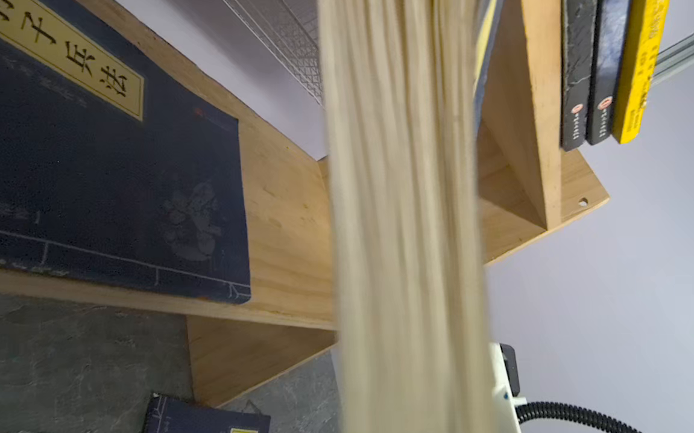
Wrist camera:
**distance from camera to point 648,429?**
The camera's distance to point 648,429 comes out to 59.4cm.

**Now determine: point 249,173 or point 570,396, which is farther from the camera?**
Of the pair point 249,173 and point 570,396, the one farther out is point 570,396.

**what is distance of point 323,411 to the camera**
From the lens, point 323,411 is about 8.5cm away.

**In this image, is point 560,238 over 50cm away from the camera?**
yes

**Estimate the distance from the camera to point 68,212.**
Looking through the camera, point 68,212 is about 18.7cm away.

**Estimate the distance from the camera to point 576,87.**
The distance from the camera to point 576,87 is 17.1cm.

